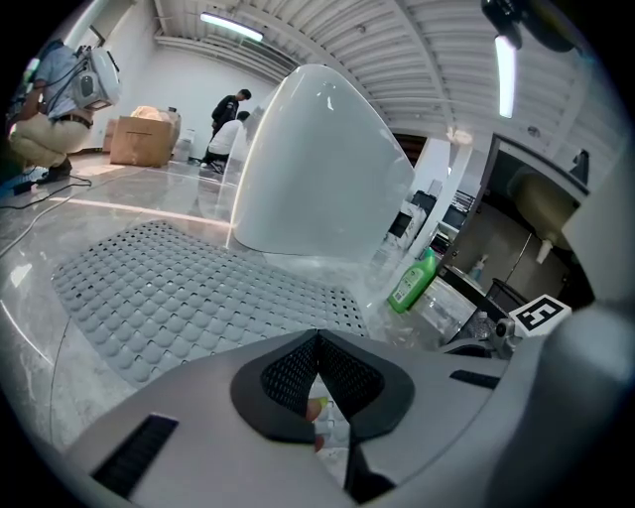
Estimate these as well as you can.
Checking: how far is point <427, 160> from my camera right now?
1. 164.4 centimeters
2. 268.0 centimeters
2. 268.0 centimeters
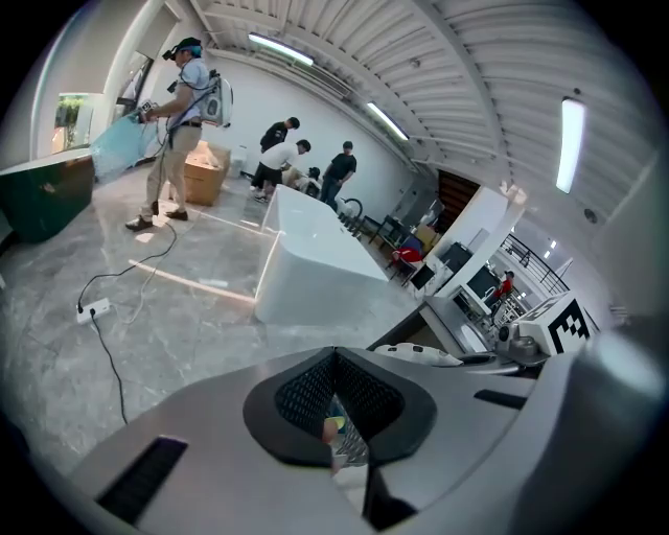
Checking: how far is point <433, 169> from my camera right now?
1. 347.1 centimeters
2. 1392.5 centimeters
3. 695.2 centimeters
1. 347.1 centimeters
